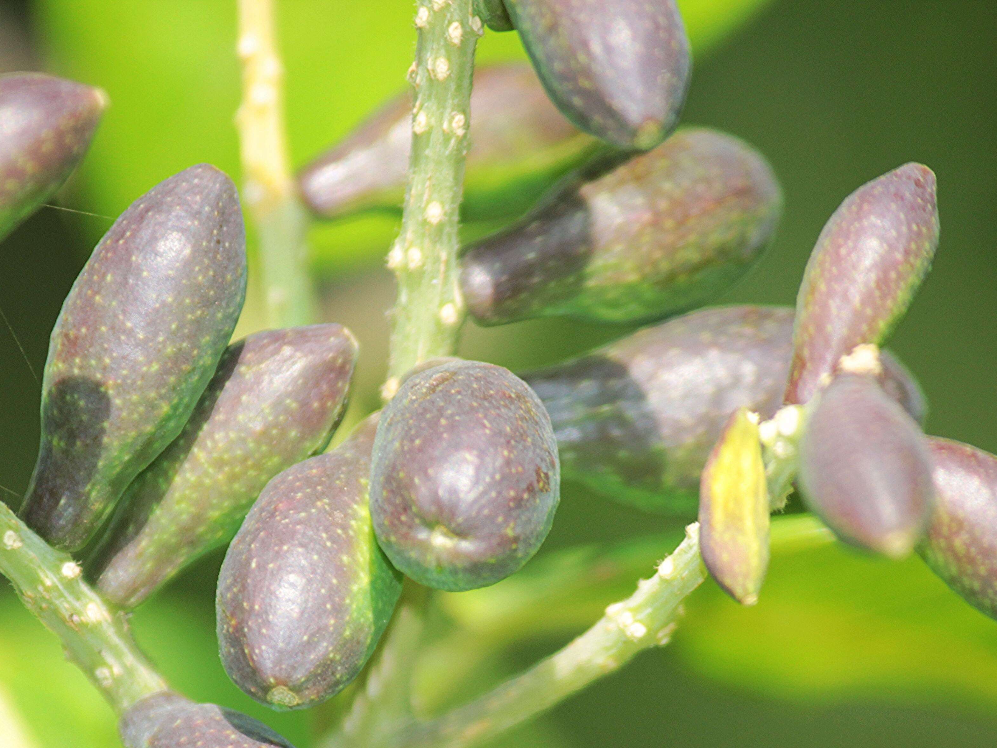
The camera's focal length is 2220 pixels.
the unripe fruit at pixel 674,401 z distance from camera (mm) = 145
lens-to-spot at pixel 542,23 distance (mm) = 128
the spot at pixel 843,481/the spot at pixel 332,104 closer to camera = spot at pixel 843,481
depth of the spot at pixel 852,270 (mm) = 129
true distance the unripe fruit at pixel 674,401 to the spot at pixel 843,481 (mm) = 28
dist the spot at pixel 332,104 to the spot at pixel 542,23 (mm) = 98
